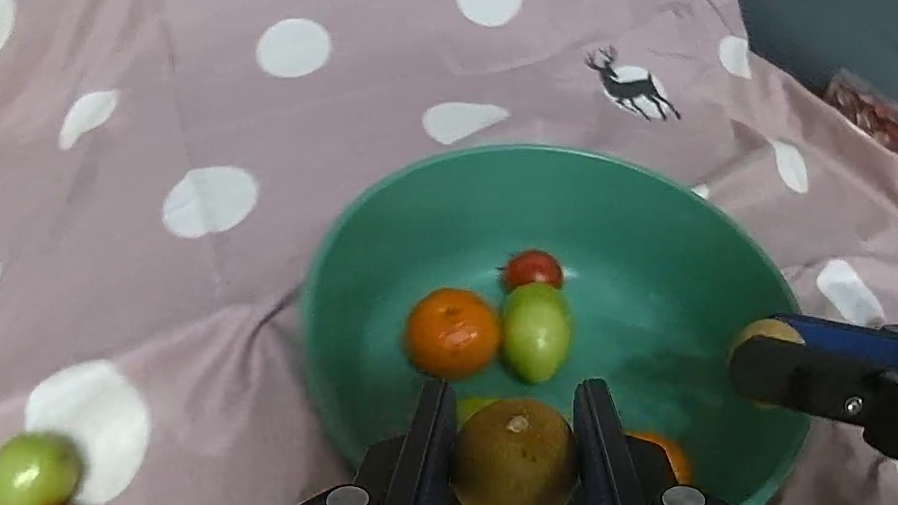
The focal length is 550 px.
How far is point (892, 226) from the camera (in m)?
0.49
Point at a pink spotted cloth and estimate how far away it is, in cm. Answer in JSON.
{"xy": [150, 90], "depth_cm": 38.0}
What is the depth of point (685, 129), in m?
0.51
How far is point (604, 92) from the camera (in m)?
0.53
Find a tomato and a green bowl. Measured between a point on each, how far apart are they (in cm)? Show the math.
Tomato: at (524, 268), depth: about 29.2 cm
Green bowl: at (664, 280), depth: about 29.7 cm
Difference across the image: about 7.8 cm
Depth difference = 29.7 - 29.2 = 0.5 cm
Straight-line distance = sqrt(difference across the image^2 + depth difference^2) = sqrt(7.8^2 + 0.5^2) = 7.8 cm
